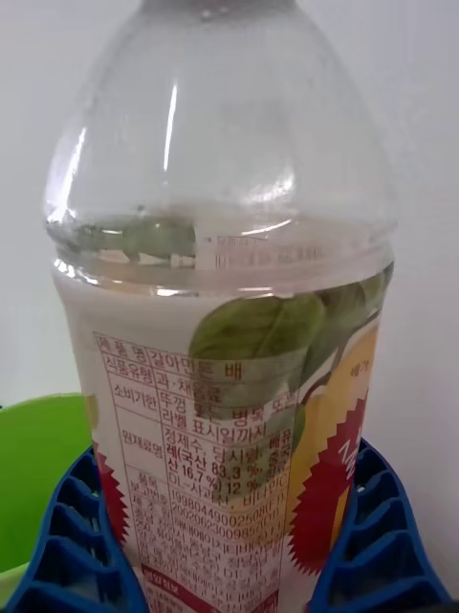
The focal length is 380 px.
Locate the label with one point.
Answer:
[220,461]

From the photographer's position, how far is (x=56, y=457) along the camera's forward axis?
0.320 metres

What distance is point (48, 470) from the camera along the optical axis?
12.54 inches

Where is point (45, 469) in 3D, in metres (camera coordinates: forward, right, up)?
(0.318, -0.154, -0.137)

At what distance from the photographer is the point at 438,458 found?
10.34 inches

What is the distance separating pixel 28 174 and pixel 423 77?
401 millimetres

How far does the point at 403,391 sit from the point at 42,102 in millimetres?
430

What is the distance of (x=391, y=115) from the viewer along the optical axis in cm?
22.7

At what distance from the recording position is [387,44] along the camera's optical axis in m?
0.218

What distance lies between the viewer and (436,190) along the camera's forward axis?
0.741 feet

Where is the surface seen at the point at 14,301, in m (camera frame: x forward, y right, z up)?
(0.532, -0.301, 0.012)

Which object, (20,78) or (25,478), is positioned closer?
(25,478)

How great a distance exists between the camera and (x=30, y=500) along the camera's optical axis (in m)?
0.316

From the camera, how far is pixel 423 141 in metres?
0.222

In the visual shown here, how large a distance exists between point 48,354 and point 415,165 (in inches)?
19.64

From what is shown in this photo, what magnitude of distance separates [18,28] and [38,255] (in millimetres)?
235

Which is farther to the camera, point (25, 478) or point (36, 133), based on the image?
point (36, 133)
